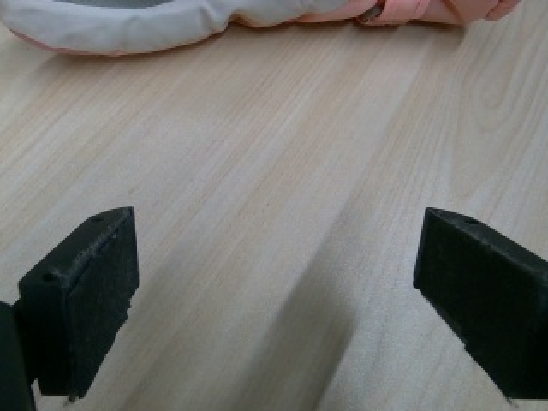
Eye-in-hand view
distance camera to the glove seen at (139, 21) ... 4.8 in
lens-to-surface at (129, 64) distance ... 5.6 in
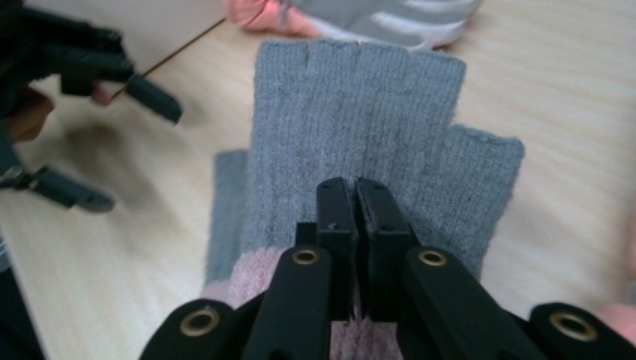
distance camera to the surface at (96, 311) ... 7.9 in
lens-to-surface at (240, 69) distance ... 11.5 in
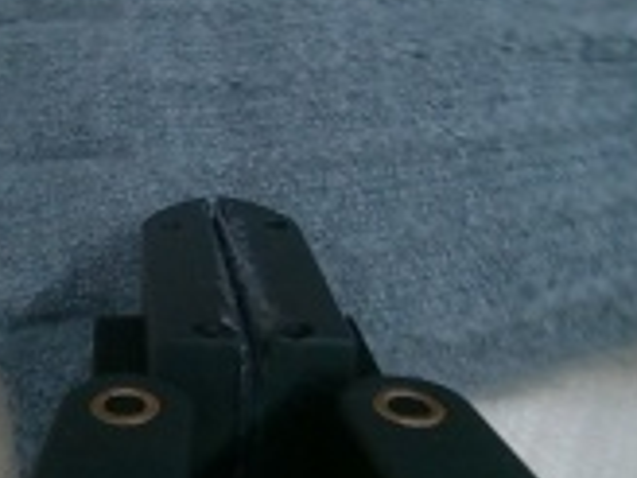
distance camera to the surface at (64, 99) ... 4.3 in
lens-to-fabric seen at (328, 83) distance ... 4.4 in
